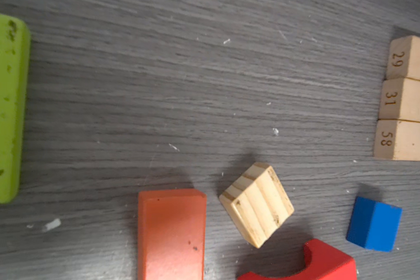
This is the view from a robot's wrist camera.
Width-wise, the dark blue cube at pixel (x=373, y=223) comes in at 31 mm.
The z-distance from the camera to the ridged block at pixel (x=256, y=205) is 141 mm.
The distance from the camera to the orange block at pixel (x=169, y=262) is 123 mm.
